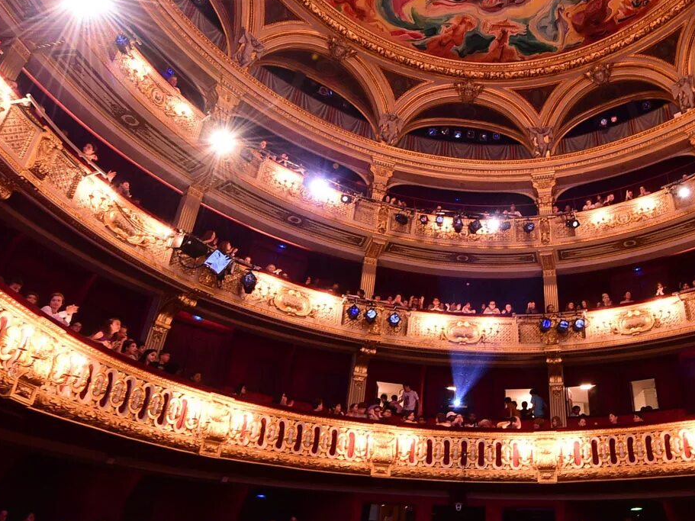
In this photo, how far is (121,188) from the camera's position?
14.7 meters

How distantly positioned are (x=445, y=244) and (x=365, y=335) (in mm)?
4184

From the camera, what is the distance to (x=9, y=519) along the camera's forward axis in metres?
13.0

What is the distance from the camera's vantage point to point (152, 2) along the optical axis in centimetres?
1665

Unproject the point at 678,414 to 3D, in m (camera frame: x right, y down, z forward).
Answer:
(8.27, 3.85, 13.58)

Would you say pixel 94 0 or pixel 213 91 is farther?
pixel 213 91

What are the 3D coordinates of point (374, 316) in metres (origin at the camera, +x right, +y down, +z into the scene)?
(0.96, 1.62, 17.68)

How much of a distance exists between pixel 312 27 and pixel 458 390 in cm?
1260

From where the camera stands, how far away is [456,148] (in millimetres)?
22280

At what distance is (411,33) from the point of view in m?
21.0

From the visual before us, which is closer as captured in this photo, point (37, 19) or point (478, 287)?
point (37, 19)

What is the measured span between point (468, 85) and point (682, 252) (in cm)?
967

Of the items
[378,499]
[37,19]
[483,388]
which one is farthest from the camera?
[483,388]

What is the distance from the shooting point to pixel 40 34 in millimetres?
12997

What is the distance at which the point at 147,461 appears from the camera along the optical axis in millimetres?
13838

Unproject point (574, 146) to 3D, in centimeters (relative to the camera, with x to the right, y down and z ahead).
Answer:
(839, -417, 2100)

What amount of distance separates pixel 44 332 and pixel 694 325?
47.1 ft

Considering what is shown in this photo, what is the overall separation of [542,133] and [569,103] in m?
1.53

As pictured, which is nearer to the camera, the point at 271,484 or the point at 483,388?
the point at 271,484

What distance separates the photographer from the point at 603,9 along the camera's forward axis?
19175mm

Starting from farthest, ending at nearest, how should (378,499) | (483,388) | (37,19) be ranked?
(483,388) > (378,499) > (37,19)

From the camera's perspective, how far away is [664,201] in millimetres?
16952

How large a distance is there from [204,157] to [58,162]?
4.27 metres
